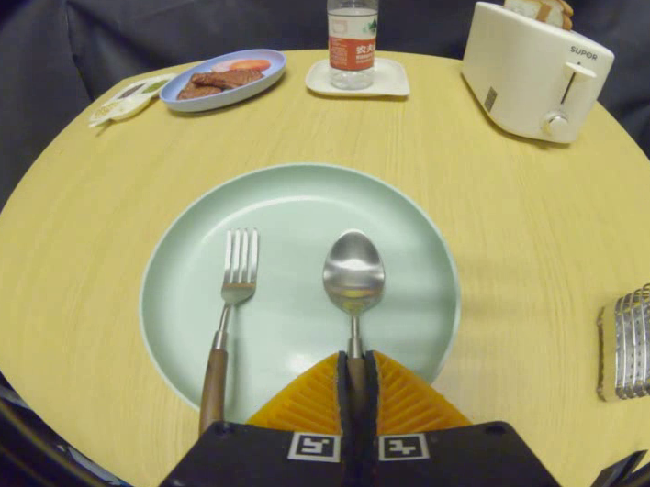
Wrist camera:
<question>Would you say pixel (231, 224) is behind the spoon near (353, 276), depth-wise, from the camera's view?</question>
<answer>yes</answer>
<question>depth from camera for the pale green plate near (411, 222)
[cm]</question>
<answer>19.7 centimeters</answer>
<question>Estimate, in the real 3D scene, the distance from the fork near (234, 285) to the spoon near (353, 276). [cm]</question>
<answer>8.0 centimeters</answer>
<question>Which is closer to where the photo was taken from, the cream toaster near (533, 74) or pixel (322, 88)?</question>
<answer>the cream toaster near (533, 74)</answer>
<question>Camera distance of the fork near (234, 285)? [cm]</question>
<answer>19.2 centimeters</answer>
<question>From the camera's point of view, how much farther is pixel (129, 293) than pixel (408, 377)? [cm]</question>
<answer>8.8 centimeters</answer>
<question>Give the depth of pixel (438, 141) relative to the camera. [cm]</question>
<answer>27.5 centimeters</answer>
